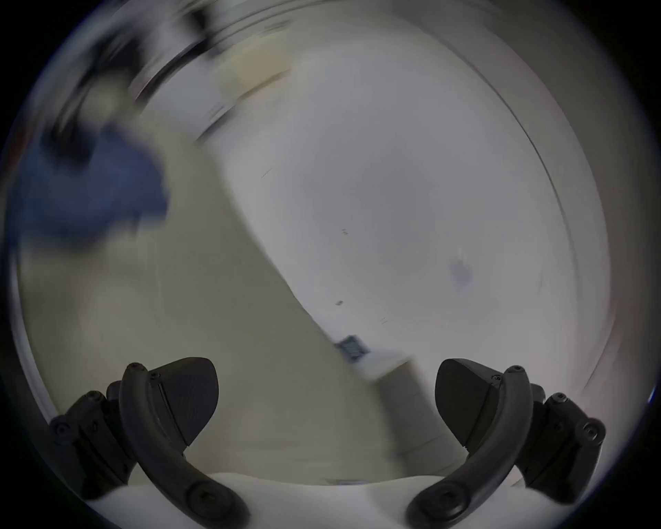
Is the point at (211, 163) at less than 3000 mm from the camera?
Yep.
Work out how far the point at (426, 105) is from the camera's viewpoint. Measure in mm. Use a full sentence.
Looking through the camera, the point at (426, 105) is about 1045 mm away.
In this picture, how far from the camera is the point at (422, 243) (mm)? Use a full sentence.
The z-distance from the camera to the point at (422, 243) is 1153 mm.
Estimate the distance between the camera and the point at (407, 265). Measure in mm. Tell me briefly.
The scene depth at the point at (407, 265) is 1170 mm.
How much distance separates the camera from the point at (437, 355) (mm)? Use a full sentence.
The camera is separated from the point at (437, 355) by 1205 mm.
